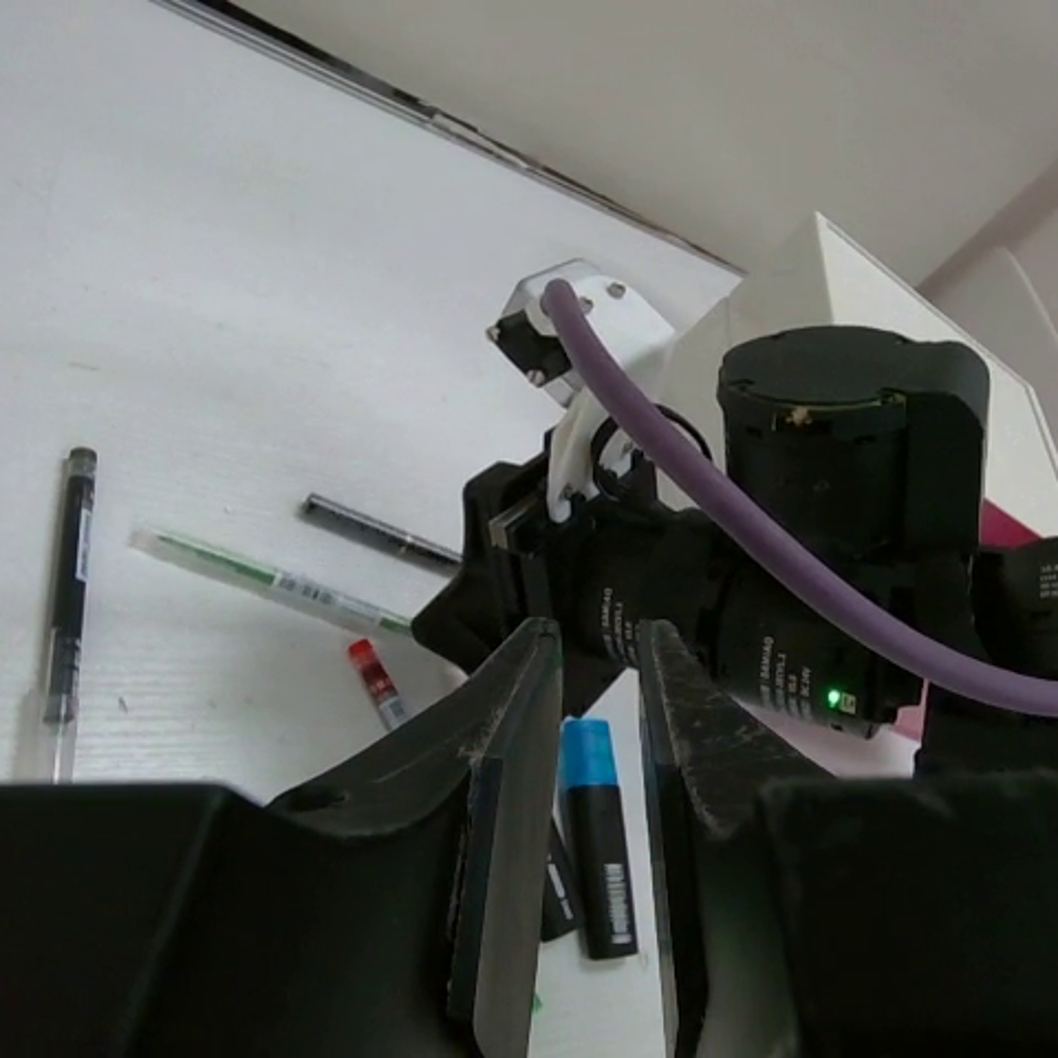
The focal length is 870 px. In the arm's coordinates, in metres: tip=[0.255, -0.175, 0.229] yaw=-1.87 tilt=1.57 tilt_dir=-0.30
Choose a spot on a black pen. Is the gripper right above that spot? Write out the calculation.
Black pen: at (80, 483)
Where the gripper would land: (222, 924)
Offset right in the image ≈ -0.096 m
Offset up in the image ≈ 0.139 m
Image right, in the arm's axes = (cos(yaw), sin(yaw)) = (cos(-1.87), sin(-1.87)) = (-0.295, -0.956)
Image up, in the arm's axes = (-sin(yaw), cos(yaw)) = (0.956, -0.295)
Move = offset right · image right + offset up · image up = -0.096 · (-0.295, -0.956) + 0.139 · (0.956, -0.295) = (0.161, 0.051) m
Target = tip + move = (0.255, -0.175) + (0.161, 0.051) = (0.416, -0.124) m
Distance to move = √(0.161² + 0.051²) = 0.169 m
Lined up (within 0.02 m)? 0.169 ≥ 0.02, so no
